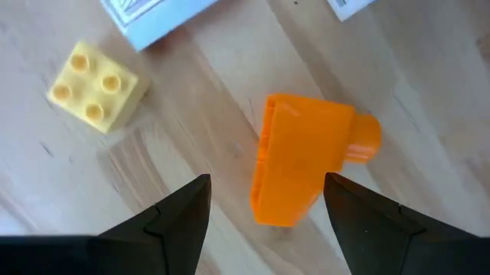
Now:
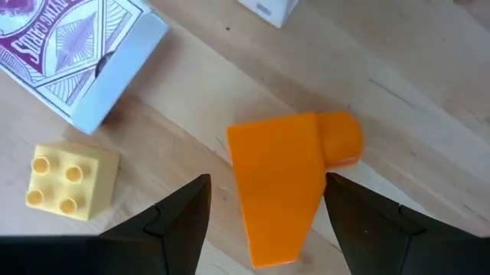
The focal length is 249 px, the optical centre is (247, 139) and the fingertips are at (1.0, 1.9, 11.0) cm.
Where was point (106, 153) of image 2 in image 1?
[141, 75]
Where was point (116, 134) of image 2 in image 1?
[157, 60]
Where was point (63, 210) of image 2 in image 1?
[88, 114]
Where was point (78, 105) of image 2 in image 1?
[136, 18]
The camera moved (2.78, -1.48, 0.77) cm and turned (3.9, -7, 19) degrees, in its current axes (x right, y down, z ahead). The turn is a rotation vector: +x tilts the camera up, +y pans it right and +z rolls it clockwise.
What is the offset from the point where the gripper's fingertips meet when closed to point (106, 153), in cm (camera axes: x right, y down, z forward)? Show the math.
In image 1: (141, 75)
Lens distortion: small
Corrected for the turn = (141, 75) rotated by (-3.9, 7, -19) degrees = (164, 126)
Parallax in x = 164 - 106 = 58 px
Pixels from centre = 164 - 247 = -83 px
Depth = (focal length × move right - pixels from centre × move ahead) / parallax = (249 × 2.78 - (-83) × 0.77) / 58 = (692.22 - (-63.91)) / 58 = 756.13 / 58 = 13.0 cm
Right of the camera = (x - centre x) × depth / focal length = (106 - 247) × 13.0 / 249 = -7.4 cm
Down from the camera = (y - centre y) × depth / focal length = (153 - 139) × 13.0 / 249 = 0.7 cm
From the fingertips = (right, down, depth) - fingertips = (-7.4, 0.7, 13.0) - (1.0, 1.9, 11.0) = (-8.4, -1.2, 2.0) cm
Between the fingers? no
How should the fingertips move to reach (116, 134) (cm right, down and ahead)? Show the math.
In image 1: (157, 60)
Lens distortion: small
Corrected for the turn = (157, 60) rotated by (-3.9, 7, -19) degrees = (174, 107)
Parallax in x = 174 - 116 = 58 px
Pixels from centre = 174 - 247 = -73 px
Depth = (focal length × move right - pixels from centre × move ahead) / parallax = (249 × 2.78 - (-73) × 0.77) / 58 = (692.22 - (-56.21)) / 58 = 748.43 / 58 = 12.9 cm
Right of the camera = (x - centre x) × depth / focal length = (116 - 247) × 12.9 / 249 = -6.8 cm
Down from the camera = (y - centre y) × depth / focal length = (134 - 139) × 12.9 / 249 = -0.3 cm
From the fingertips = (right, down, depth) - fingertips = (-6.8, -0.3, 12.9) - (1.0, 1.9, 11.0) = (-7.8, -2.2, 1.9) cm
Between the fingers? no
